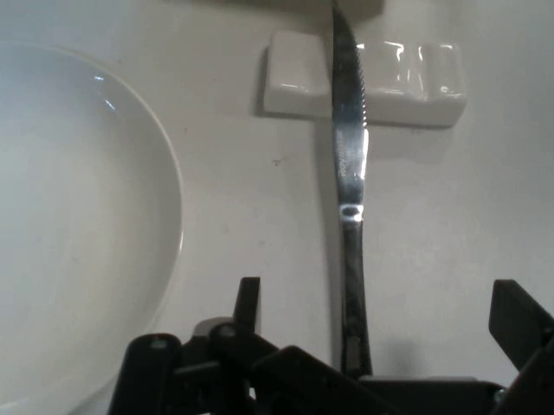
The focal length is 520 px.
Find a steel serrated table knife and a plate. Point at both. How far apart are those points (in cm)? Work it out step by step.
Steel serrated table knife: at (351, 138), depth ≈ 25.2 cm
Plate: at (91, 233), depth ≈ 24.3 cm
Offset in the image plane ≈ 12.9 cm
Depth offset = 25.2 - 24.3 = 0.9 cm
Straight-line distance = sqrt(offset in the image plane^2 + depth offset^2) = sqrt(12.9^2 + 0.9^2) = 12.9 cm
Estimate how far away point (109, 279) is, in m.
0.235
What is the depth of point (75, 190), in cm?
24.9
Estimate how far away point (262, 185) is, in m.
0.263
